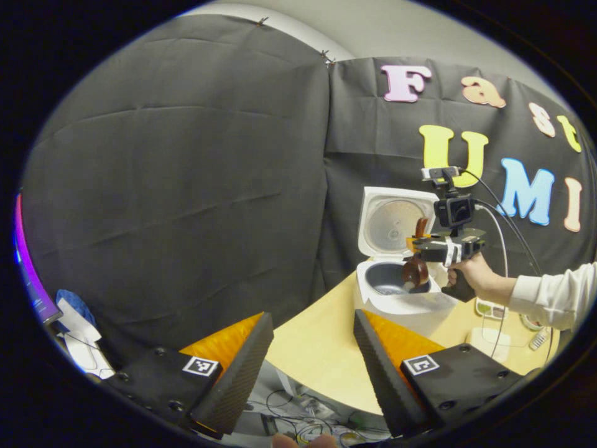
Of point [347, 294] and point [257, 246], which lies nearer to the camera?
Answer:
point [347, 294]
How far back from point [371, 197] is point [317, 266] along the optical axis (mm)? Digits only.
Answer:
640
the depth at point [432, 325] (mm)? Digits only.
Answer:
353
Does point [282, 130] lie farther from the camera than point [147, 208]? Reply YES or NO.
Answer:
YES
If you stretched a string from point [147, 208] straight to point [317, 266], how long would it be (mm)? Digits only.
Answer:
963
